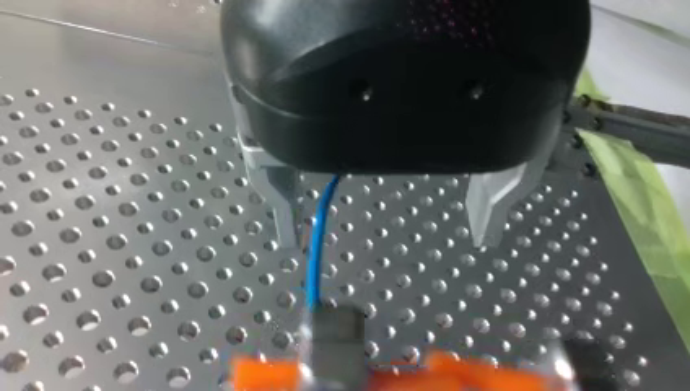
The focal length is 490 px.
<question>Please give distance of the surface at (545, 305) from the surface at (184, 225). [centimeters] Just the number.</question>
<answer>19.6</answer>
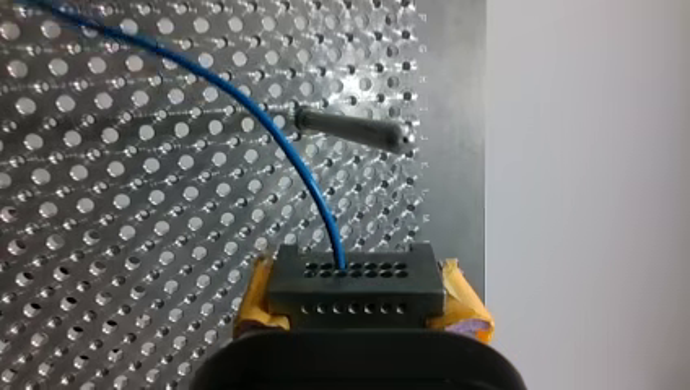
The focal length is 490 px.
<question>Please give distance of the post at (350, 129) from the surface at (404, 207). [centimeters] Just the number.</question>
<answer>14.4</answer>
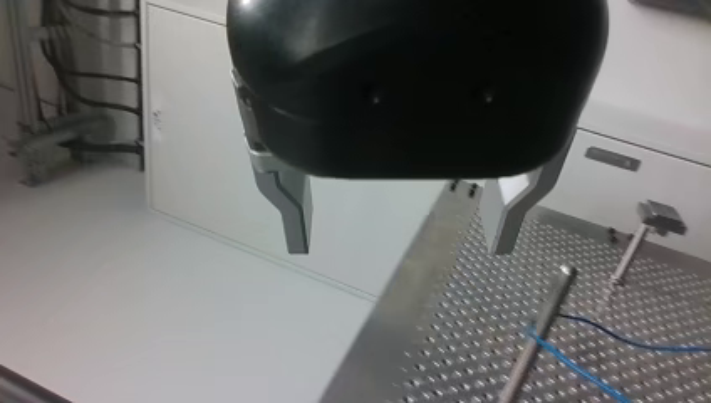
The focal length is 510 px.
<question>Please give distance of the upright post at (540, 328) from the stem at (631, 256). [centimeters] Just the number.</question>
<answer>34.9</answer>
